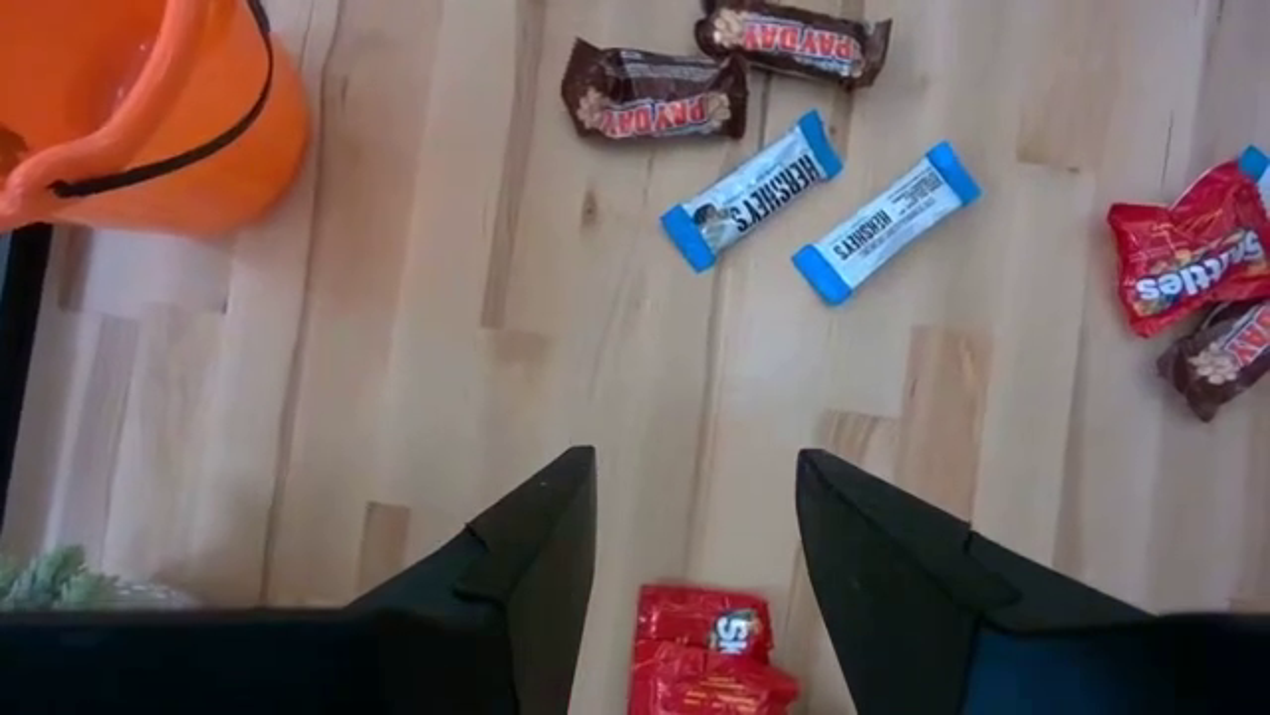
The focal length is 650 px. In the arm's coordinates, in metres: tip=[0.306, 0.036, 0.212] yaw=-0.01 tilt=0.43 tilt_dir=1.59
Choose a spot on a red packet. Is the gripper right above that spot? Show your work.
Red packet: pixel (711, 618)
Where the gripper would land: (668, 437)
Gap right in the image ≈ 0.021 m
Gap up in the image ≈ -0.089 m
Image right, in the arm's axes = (cos(yaw), sin(yaw)) = (cos(-0.01), sin(-0.01)) = (1.000, -0.010)
Image up, in the arm's axes = (-sin(yaw), cos(yaw)) = (0.010, 1.000)
Move = gap right * image right + gap up * image up = 0.021 * (1.000, -0.010) + (-0.089) * (0.010, 1.000) = (0.020, -0.089) m
Target = tip + move = (0.306, 0.036) + (0.020, -0.089) = (0.326, -0.053) m
Distance to move = sqrt(0.020^2 + (-0.089)^2) = 0.091 m
Lined up (within 0.02 m)? 0.091 >= 0.02, so no
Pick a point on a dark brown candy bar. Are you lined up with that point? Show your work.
Dark brown candy bar: pixel (637, 92)
Where the gripper would land: (668, 437)
Gap right in the image ≈ -0.015 m
Gap up in the image ≈ 0.169 m
Image right, in the arm's axes = (cos(yaw), sin(yaw)) = (cos(-0.01), sin(-0.01)) = (1.000, -0.010)
Image up, in the arm's axes = (-sin(yaw), cos(yaw)) = (0.010, 1.000)
Move = gap right * image right + gap up * image up = -0.015 * (1.000, -0.010) + 0.169 * (0.010, 1.000) = (-0.013, 0.169) m
Target = tip + move = (0.306, 0.036) + (-0.013, 0.169) = (0.293, 0.205) m
Distance to move = sqrt((-0.013)^2 + 0.169^2) = 0.169 m
Lined up (within 0.02 m)? 0.169 >= 0.02, so no
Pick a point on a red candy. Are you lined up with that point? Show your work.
Red candy: pixel (1187, 245)
Where the gripper would land: (668, 437)
Gap right in the image ≈ 0.253 m
Gap up in the image ≈ 0.094 m
Image right, in the arm's axes = (cos(yaw), sin(yaw)) = (cos(-0.01), sin(-0.01)) = (1.000, -0.010)
Image up, in the arm's axes = (-sin(yaw), cos(yaw)) = (0.010, 1.000)
Move = gap right * image right + gap up * image up = 0.253 * (1.000, -0.010) + 0.094 * (0.010, 1.000) = (0.254, 0.091) m
Target = tip + move = (0.306, 0.036) + (0.254, 0.091) = (0.560, 0.127) m
Distance to move = sqrt(0.254^2 + 0.091^2) = 0.270 m
Lined up (within 0.02 m)? 0.270 >= 0.02, so no
